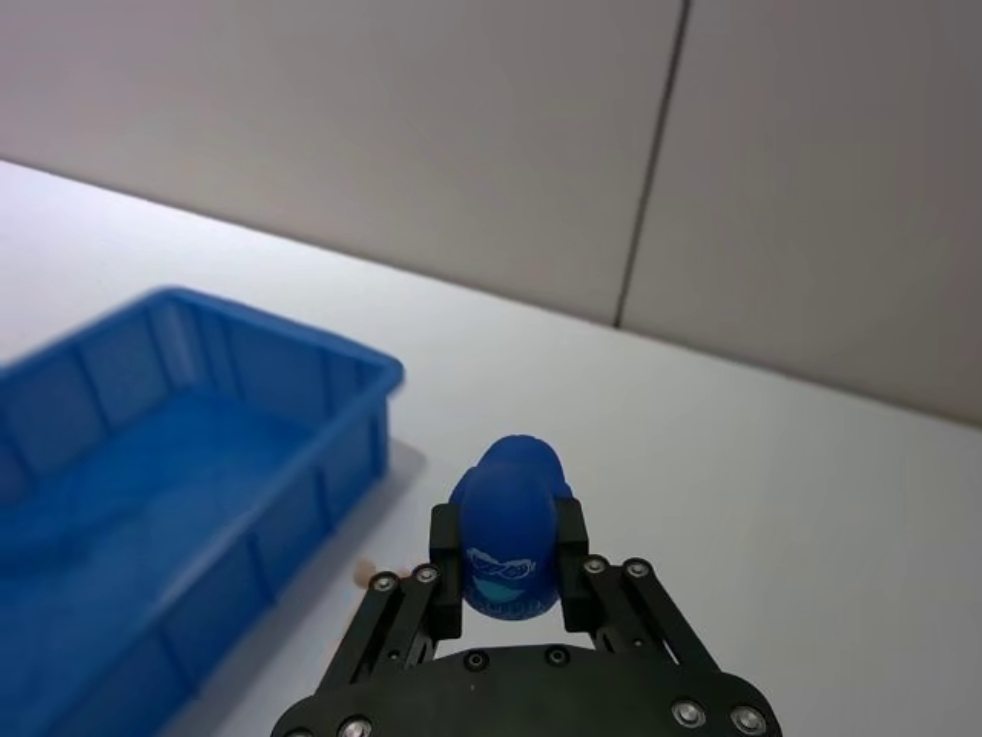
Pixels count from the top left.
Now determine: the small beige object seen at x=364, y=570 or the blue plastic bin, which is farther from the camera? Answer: the blue plastic bin
